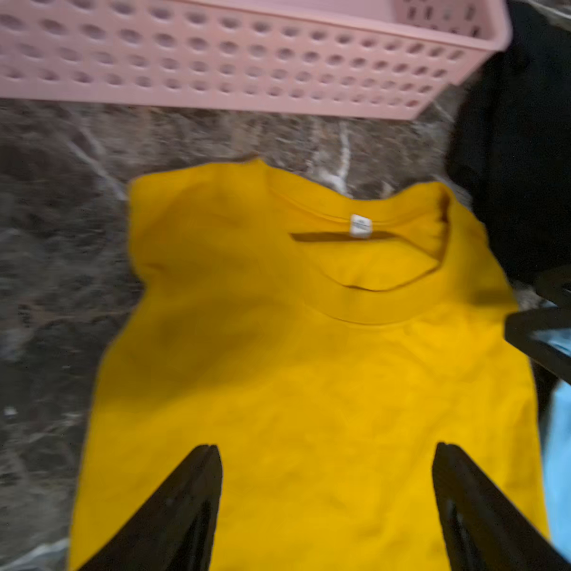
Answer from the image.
**Question:** Vertical offset of the pink basket located at (357, 58) w.r.t. gripper axis, gripper frame. Measure in inches.
**Answer:** Up 4.4 inches

**Question:** Left or right of the claw is the yellow t-shirt located at (310, 348)?
**Answer:** Left

**Question:** Left or right: which way must the jaws travel to line up with the pink basket located at (357, 58)?
**Answer:** Right

**Question:** What is the forward (approach-axis) distance from the jaw tips to the pink basket located at (357, 58)? Measure in inches.
**Answer:** Approx. 6.2 inches

**Question:** Along the approach direction, how far must the gripper still advance to reach the yellow t-shirt located at (310, 348)? Measure in inches.
**Answer:** Approx. 3.5 inches

